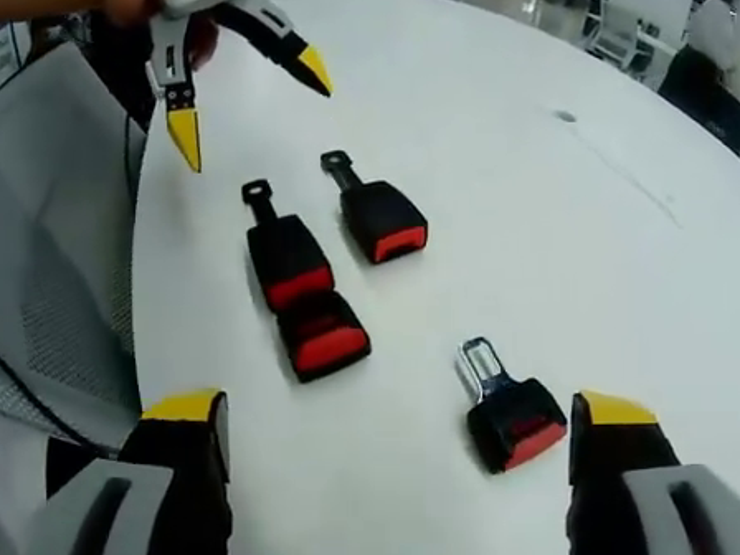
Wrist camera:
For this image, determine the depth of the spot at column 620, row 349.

~22.7 cm

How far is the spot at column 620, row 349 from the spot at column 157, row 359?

~35.4 cm

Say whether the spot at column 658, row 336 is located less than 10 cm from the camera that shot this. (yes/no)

no

